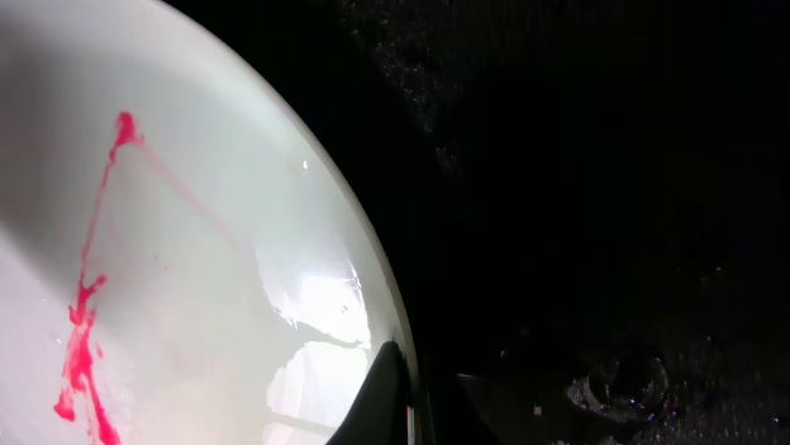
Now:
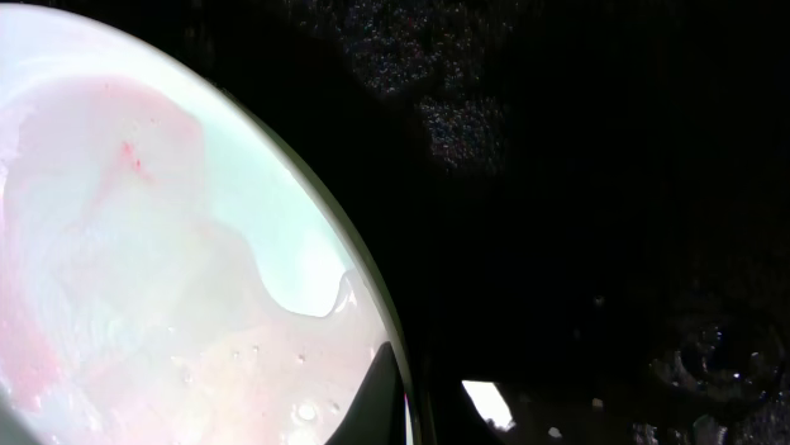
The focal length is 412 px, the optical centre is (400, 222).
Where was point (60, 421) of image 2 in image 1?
out of view
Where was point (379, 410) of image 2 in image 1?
on the gripper
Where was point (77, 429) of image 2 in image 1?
out of view
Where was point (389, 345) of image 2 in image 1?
on the gripper
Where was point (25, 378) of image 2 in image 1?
out of view
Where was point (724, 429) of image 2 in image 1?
out of view
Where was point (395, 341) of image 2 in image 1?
on the gripper
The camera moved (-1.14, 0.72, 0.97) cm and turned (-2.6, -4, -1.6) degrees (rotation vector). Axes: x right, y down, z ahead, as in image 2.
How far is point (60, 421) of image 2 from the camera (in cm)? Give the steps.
In image 1: out of view, so can't triangulate
Depth ≈ 15.0 cm
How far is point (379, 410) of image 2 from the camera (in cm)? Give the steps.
In image 1: it moves with the camera, so can't triangulate
Depth ≈ 6.6 cm
